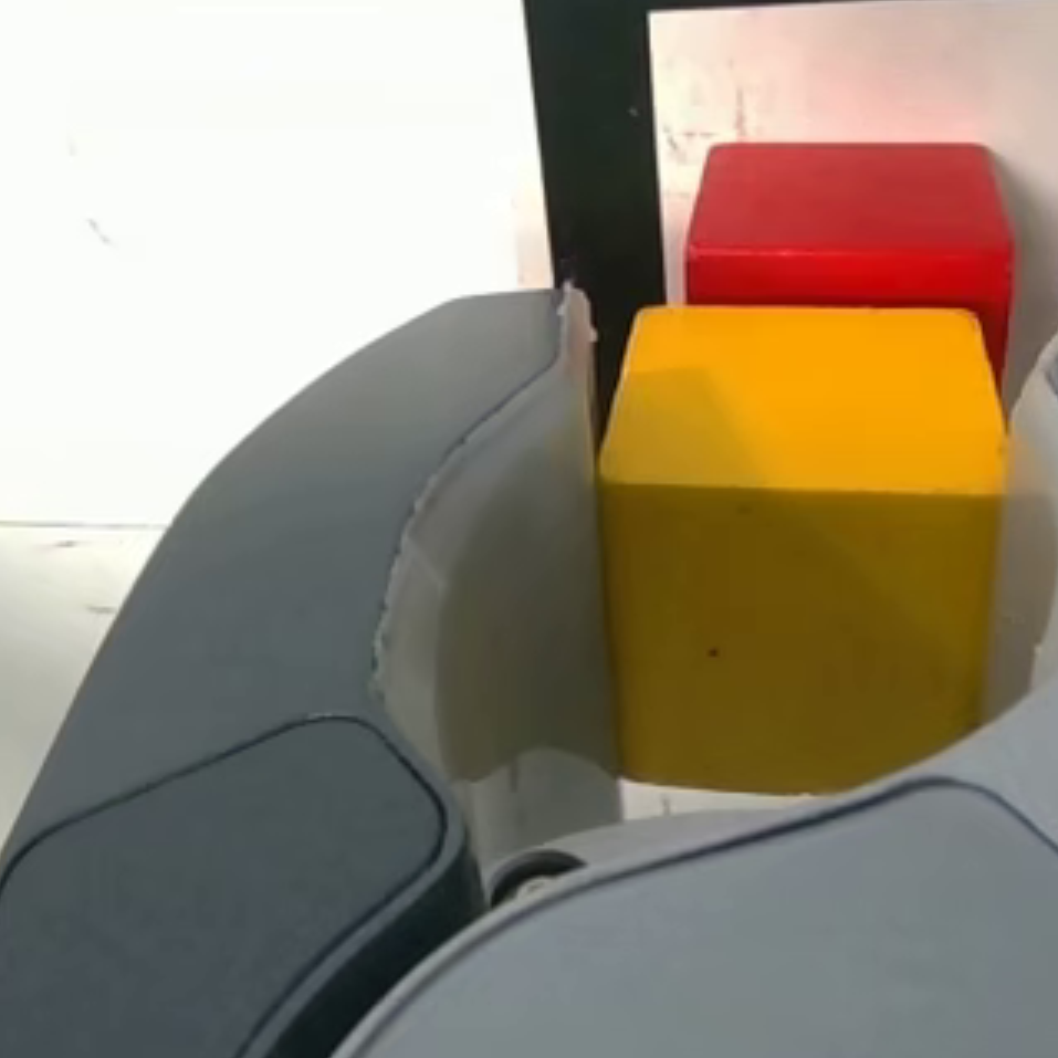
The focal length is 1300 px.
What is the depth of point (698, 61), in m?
0.188
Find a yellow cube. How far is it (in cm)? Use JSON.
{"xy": [830, 661], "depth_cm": 12.9}
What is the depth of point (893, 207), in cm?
16.9
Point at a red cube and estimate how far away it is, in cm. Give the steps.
Position in the image: (800, 223)
Edges: (701, 192), (1013, 269)
Apparent size = sqrt((1013 - 701)**2 + (269 - 192)**2) = 321 px
Real size ~ 4.3 cm
Distance from the camera = focal length * real size / apparent size = 1300 * 4.3 / 321 = 17.4 cm
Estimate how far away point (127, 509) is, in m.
0.249
